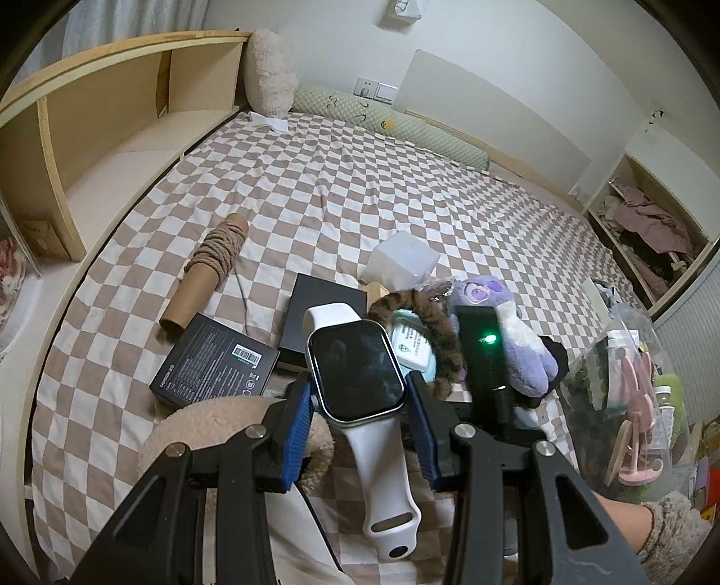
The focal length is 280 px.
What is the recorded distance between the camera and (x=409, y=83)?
83.8 centimetres

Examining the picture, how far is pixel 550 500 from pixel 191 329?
29.1 cm

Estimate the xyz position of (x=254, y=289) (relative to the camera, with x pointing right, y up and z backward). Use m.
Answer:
(-0.137, 0.025, -0.352)

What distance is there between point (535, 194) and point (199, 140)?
1410 mm

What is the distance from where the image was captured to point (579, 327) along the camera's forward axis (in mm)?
577

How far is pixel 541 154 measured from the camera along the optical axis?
102.8 centimetres

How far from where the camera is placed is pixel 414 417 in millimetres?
96

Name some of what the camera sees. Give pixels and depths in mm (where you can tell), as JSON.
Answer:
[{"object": "flat black box", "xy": [309, 301]}, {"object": "checkered bedsheet", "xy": [315, 180], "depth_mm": 561}, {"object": "furry brown ring", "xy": [428, 324]}, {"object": "light blue case", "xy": [412, 347], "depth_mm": 358}, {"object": "smartwatch", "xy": [358, 376], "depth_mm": 114}, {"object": "barcode", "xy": [246, 355], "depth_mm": 248}]

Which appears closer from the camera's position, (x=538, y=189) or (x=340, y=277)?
(x=340, y=277)

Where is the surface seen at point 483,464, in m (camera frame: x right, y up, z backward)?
(0.033, -0.041, -0.059)

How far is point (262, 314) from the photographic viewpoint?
33.3cm

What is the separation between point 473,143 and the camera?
104.1 cm

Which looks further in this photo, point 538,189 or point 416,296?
point 538,189

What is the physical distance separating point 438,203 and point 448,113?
2.151 feet

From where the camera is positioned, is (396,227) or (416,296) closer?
(416,296)

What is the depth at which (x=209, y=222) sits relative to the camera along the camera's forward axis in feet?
1.267

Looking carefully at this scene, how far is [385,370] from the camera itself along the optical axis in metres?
0.115

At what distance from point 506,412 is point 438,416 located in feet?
0.304
